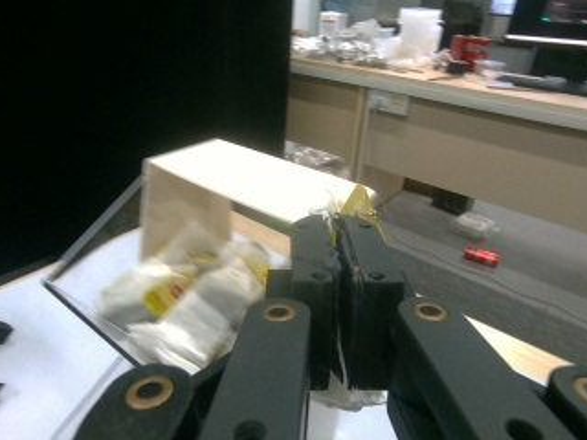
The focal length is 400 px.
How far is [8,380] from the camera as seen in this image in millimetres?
397

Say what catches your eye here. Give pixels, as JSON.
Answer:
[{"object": "yellow tag", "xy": [358, 200]}, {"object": "box", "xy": [208, 195]}]

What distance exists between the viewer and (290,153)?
2.483 metres

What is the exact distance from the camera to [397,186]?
2.204 meters

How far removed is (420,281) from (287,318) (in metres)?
1.612

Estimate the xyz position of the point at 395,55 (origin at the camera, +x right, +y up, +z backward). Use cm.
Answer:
(43.6, 70.3, -170.1)

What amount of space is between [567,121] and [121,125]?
1339mm

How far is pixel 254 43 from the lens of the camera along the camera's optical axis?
132.8 centimetres

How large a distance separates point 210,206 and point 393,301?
0.257 metres

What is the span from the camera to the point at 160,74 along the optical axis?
1097 millimetres

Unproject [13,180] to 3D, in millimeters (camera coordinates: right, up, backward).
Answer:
(-631, 89, -893)

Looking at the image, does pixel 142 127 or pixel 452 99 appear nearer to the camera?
pixel 142 127

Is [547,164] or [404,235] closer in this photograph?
[547,164]

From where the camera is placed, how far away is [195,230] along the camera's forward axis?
29.3 cm

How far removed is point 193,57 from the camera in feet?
3.826

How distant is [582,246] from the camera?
1869 mm

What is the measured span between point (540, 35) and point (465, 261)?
2.976 feet

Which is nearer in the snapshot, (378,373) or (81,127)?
(378,373)
